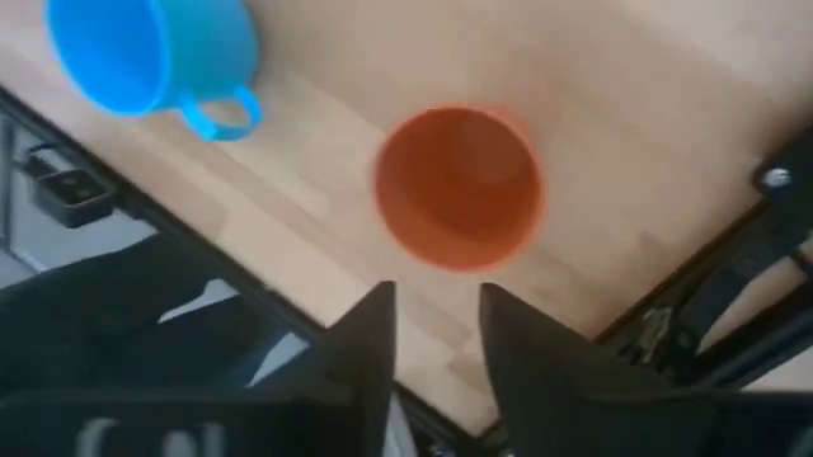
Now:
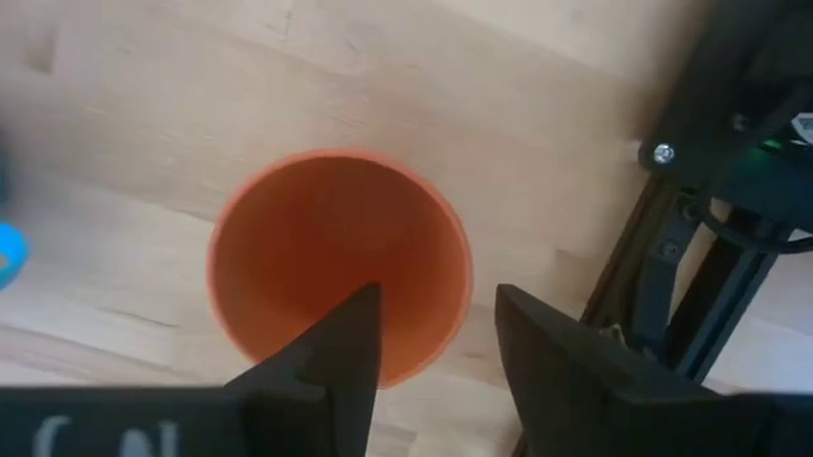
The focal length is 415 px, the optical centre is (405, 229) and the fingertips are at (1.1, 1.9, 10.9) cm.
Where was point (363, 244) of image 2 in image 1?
[481, 177]
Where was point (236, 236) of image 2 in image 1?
[396, 154]
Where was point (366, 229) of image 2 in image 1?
[487, 167]
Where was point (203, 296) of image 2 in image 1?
[361, 181]
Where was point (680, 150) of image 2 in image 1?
[796, 179]
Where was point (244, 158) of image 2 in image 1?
[416, 92]
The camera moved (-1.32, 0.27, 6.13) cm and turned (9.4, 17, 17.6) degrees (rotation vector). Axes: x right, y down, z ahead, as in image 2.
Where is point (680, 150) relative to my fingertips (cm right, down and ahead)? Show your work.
Same point in image 1: (796, 179)
Lens distortion: small
Without the rotation = (796, 179) rotated by (-9.4, -17, -17.6) degrees = (590, 174)
Shift in x = 590 - 680 = -90 px
Pixels from centre = 590 - 405 = 185 px
Depth = (focal length * move right - pixels from centre * move ahead) / shift = (415 * (-1.32) - 185 * 6.13) / (-90) = (-547.8 - 1134.05) / (-90) = -1681.85 / (-90) = 18.7 cm
Right of the camera = (x - centre x) * depth / focal length = (680 - 405) * 18.7 / 415 = 12.4 cm
Down from the camera = (y - centre y) * depth / focal length = (150 - 229) * 18.7 / 415 = -3.6 cm
From the fingertips = (right, down, depth) - fingertips = (12.4, -3.6, 18.7) - (1.1, 1.9, 10.9) = (11.3, -5.5, 7.8) cm
Between the fingers? no
